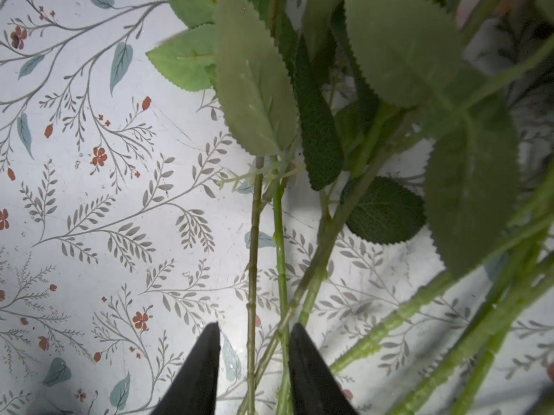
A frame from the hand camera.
Aligning with the flowers @ (255, 86). Lateral correction? Vertical correction (inches)?
Answer:
0.1 left, 3.3 up
For this image, determine the depth of the flowers @ (255, 86). (Unit: inches) Number only.
Answer:
3.5
